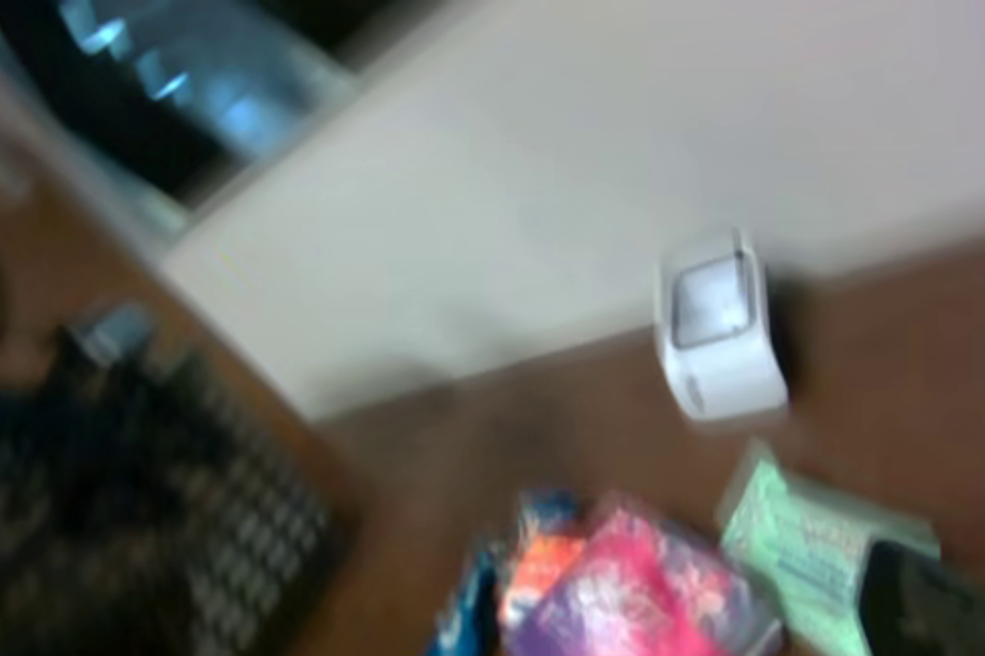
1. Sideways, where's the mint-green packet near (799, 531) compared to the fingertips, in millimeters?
It's 157 millimeters to the right.
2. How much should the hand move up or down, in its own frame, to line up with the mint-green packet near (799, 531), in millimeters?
Move the gripper 163 millimeters down.
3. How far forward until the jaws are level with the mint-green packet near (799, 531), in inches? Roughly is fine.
Roughly 9 inches.
